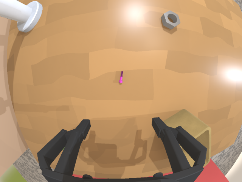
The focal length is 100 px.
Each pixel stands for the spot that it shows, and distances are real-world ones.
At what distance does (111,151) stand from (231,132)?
0.457 m

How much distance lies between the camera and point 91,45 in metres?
0.176

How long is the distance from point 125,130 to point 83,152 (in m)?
0.135

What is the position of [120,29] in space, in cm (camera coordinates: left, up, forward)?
(0.0, 11.3, 16.9)

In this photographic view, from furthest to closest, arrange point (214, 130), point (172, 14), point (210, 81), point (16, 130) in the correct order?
point (16, 130)
point (214, 130)
point (210, 81)
point (172, 14)

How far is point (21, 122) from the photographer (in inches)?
8.58

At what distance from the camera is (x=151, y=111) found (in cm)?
20.0

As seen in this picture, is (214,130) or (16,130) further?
(16,130)

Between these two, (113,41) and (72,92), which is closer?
(113,41)

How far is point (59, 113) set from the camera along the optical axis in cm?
20.5

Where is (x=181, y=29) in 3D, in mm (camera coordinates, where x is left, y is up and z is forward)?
(-125, 126, 165)

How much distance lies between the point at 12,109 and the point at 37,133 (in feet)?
0.864

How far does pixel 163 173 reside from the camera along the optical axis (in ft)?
0.807

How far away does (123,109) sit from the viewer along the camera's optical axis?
0.656ft

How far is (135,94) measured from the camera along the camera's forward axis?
0.635ft

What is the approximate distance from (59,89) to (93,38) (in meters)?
0.124

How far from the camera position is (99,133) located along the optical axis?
0.696 feet
